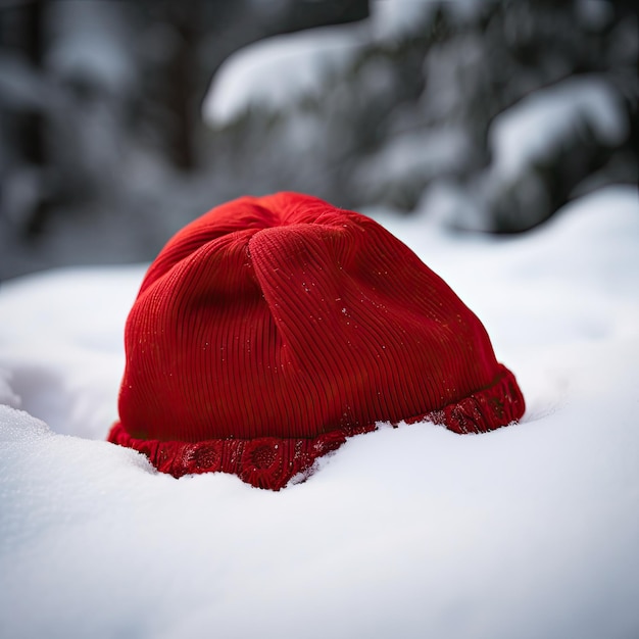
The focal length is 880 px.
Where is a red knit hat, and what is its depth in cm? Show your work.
Location: (296, 343)
Edge pixels: (128, 349), (486, 337)
Span in the image = √((486 - 128)² + (349 - 337)²) = 358 px
Physical span ≈ 20.6 cm
Depth = focal length × physical span / span in the image = 880 × 20.6 / 358 = 50.6 cm
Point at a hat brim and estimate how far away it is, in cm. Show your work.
Location: (304, 453)
Edge pixels: (111, 441), (522, 404)
Span in the image = √((522 - 111)² + (441 - 404)²) = 413 px
Physical span ≈ 22.9 cm
Depth = focal length × physical span / span in the image = 880 × 22.9 / 413 = 48.8 cm
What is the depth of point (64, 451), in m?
0.46
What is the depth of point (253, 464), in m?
0.48
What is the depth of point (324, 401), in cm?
48.6
